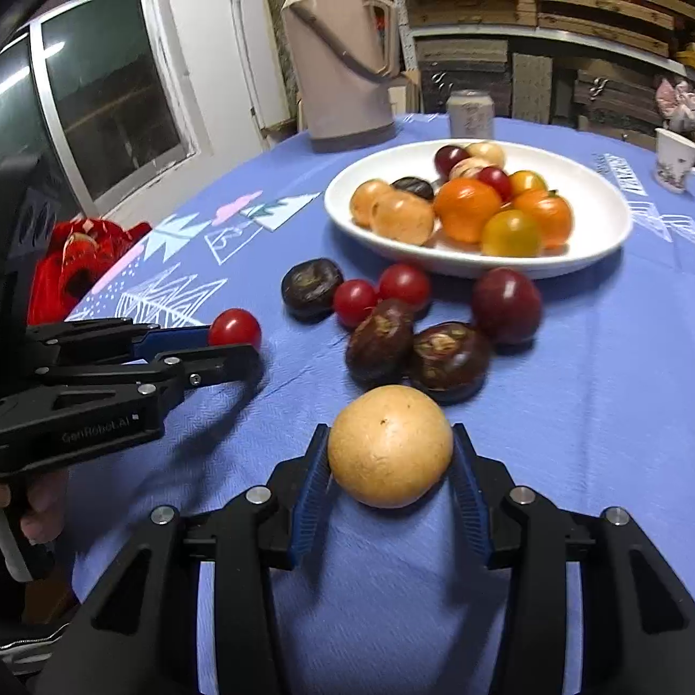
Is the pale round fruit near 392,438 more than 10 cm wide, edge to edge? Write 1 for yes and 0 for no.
0
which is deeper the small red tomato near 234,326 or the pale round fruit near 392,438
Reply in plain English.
In terms of distance to the camera, between the small red tomato near 234,326 and the pale round fruit near 392,438 the larger belongs to the small red tomato.
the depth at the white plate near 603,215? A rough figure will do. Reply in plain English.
From where the picture was taken, the white plate near 603,215 is about 22 cm away.
